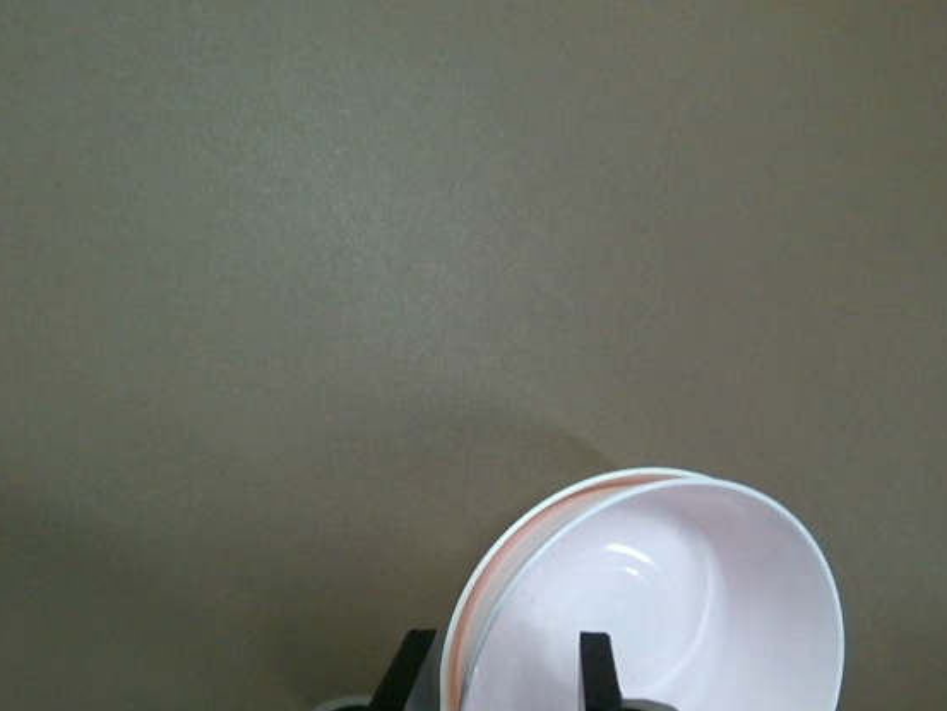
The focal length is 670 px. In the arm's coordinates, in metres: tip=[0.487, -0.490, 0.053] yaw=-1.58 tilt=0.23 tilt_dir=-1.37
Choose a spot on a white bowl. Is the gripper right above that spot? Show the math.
White bowl: at (509, 573)
Where the gripper would land: (485, 611)
Offset right in the picture: about 0.003 m
Offset up in the picture: about 0.021 m
Picture right, in the arm's axes = (cos(yaw), sin(yaw)) = (cos(-1.58), sin(-1.58)) = (-0.009, -1.000)
Picture up, in the arm's axes = (-sin(yaw), cos(yaw)) = (1.000, -0.009)
Move = offset right * picture right + offset up * picture up = 0.003 * (-0.009, -1.000) + 0.021 * (1.000, -0.009) = (0.021, -0.003) m
Target = tip + move = (0.487, -0.490) + (0.021, -0.003) = (0.508, -0.493) m
Length of the move = sqrt(0.021^2 + (-0.003)^2) = 0.021 m
Lined up (within 0.02 m)? 0.021 >= 0.02, so no
